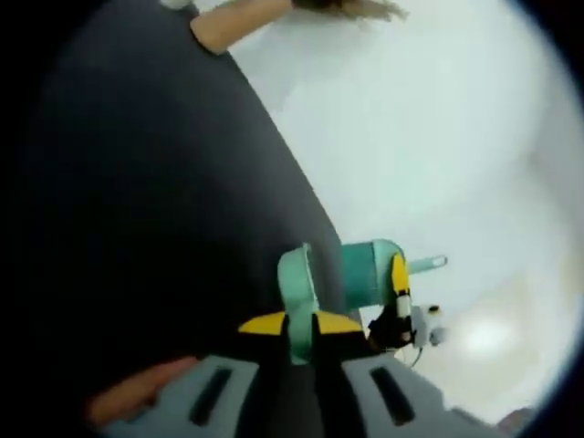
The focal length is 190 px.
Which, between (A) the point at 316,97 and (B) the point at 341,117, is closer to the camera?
(A) the point at 316,97

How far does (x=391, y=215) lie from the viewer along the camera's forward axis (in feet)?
2.743

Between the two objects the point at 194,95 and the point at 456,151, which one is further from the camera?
the point at 456,151

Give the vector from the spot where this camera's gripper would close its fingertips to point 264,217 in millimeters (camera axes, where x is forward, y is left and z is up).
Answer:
(83, 38, 54)

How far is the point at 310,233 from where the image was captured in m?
0.385

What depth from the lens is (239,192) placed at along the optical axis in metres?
0.173

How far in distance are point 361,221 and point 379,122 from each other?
0.474 metres

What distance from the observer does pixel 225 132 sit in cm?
18.0

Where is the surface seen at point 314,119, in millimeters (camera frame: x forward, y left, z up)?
(439, -34, 259)

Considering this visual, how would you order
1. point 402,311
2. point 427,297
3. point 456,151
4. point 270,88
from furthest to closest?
1. point 427,297
2. point 456,151
3. point 270,88
4. point 402,311

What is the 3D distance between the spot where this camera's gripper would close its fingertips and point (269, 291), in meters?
0.050

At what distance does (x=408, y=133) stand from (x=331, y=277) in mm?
485

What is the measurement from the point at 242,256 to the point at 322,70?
0.424 metres

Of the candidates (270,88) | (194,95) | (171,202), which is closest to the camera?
(171,202)

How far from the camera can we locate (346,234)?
0.908 metres

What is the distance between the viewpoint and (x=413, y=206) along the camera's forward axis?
80.1cm

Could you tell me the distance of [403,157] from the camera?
0.562m

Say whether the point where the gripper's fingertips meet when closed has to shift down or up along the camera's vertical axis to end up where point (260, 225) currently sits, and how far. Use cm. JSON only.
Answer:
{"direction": "up", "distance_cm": 4.5}

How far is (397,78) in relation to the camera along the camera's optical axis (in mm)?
340

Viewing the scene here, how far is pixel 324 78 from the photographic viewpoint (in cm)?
34.9

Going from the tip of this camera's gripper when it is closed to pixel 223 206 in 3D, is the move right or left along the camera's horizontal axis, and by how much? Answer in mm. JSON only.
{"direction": "left", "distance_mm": 59}

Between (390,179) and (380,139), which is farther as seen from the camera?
(390,179)

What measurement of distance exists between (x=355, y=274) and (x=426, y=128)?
0.526 metres

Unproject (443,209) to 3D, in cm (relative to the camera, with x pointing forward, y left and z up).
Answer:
(79.7, -73.7, 6.0)

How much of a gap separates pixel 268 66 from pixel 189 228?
0.401 meters

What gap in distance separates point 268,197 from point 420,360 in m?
0.841

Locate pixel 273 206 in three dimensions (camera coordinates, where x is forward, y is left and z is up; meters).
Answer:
(0.242, 0.035, 0.018)
